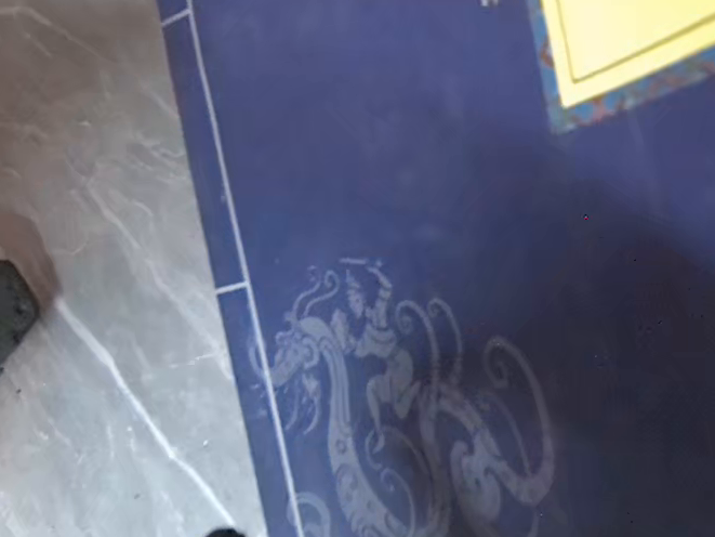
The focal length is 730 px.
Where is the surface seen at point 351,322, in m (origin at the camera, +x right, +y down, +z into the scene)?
(0.000, 0.008, 0.127)

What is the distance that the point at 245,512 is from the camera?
0.165 meters

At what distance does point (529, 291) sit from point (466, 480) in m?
0.031

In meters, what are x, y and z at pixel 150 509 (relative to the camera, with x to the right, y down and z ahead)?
(-0.041, 0.046, 0.179)

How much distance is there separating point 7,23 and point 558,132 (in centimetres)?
16.2

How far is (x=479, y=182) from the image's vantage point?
0.332 ft

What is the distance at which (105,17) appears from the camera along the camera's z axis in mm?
182

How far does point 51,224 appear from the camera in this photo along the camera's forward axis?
0.192 metres

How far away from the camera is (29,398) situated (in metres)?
0.197

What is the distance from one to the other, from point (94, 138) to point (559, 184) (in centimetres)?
12.8

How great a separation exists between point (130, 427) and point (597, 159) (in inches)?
5.09

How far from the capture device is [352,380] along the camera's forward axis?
0.129 metres

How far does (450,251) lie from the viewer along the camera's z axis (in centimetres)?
10.8

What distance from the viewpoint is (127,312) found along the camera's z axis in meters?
0.181

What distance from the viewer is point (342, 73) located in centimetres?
11.9

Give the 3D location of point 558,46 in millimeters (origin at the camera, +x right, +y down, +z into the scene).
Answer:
(26, -27, 89)
